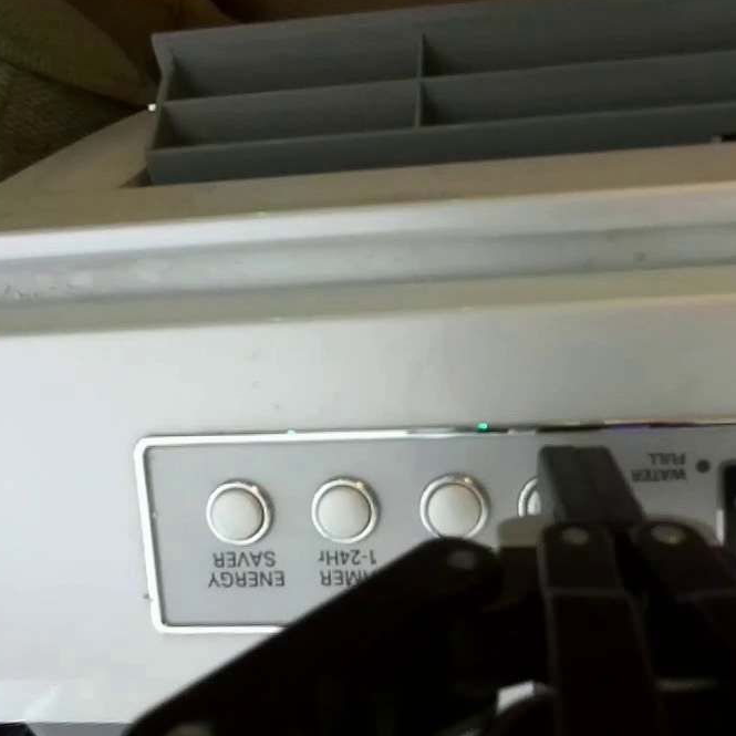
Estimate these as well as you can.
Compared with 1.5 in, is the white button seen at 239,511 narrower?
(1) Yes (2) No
1
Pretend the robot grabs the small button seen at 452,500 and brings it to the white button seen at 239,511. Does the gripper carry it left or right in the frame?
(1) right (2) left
2
